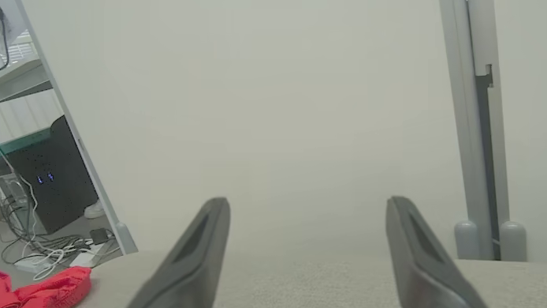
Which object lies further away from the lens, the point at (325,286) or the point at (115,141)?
point at (115,141)
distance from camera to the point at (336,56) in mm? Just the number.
671
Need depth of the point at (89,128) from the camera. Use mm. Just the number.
1099
